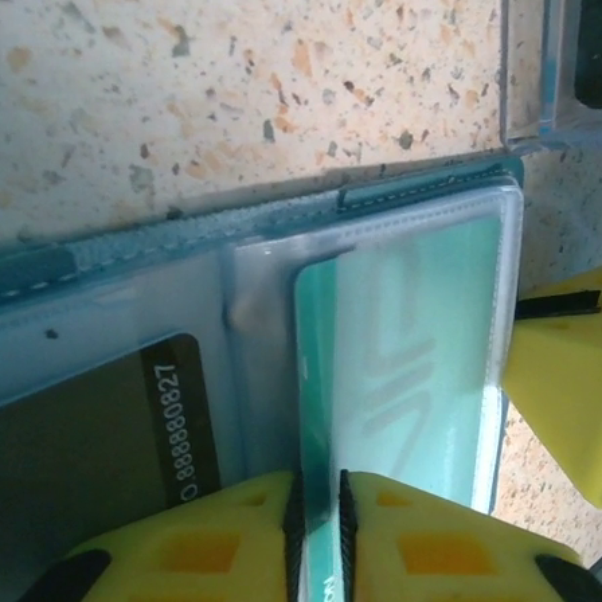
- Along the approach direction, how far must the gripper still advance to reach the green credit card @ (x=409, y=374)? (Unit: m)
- Looks like 0.017 m.
